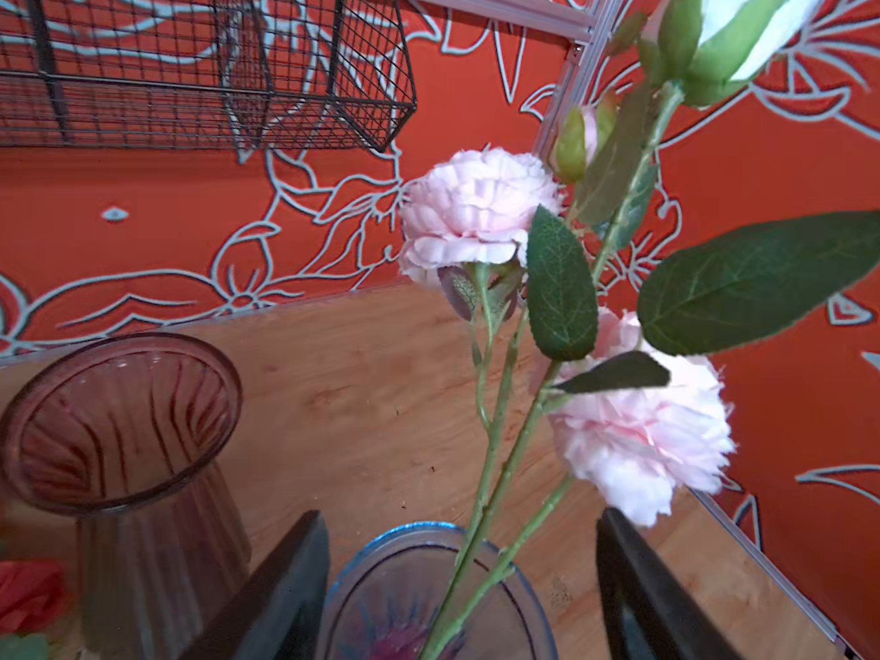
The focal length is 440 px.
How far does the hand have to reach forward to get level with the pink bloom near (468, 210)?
Roughly 3.6 in ahead of the tips.

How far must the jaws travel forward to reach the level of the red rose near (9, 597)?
That'd be 4.2 in.

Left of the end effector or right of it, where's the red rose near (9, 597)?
Easy: left.

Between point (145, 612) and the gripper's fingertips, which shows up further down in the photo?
Point (145, 612) is further down in the photo.

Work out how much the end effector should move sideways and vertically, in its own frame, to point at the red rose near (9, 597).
In the tool frame, pointing the fingers straight at the red rose near (9, 597) calls for a shift of 11.3 in left and 8.1 in down.

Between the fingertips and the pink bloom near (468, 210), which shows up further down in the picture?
The fingertips are further down in the picture.

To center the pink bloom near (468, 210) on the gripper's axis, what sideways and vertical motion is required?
0.2 in right and 1.5 in up in the tool frame.

